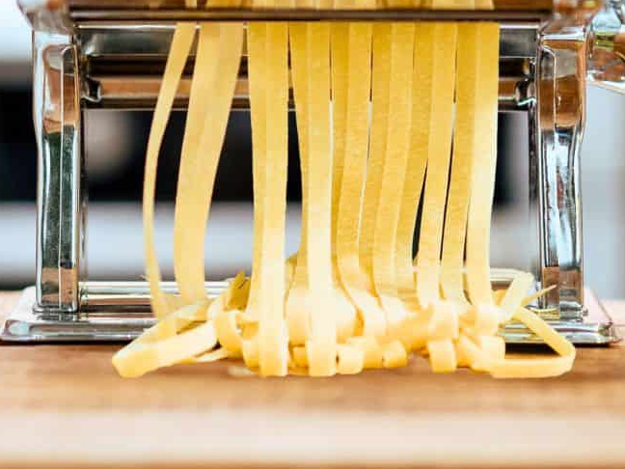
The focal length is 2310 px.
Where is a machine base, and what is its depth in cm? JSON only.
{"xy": [132, 318], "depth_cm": 80.7}
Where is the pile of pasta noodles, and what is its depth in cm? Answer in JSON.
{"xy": [351, 199], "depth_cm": 79.9}
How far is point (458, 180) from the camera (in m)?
0.792
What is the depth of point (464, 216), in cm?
79.4
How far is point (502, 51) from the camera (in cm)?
81.0
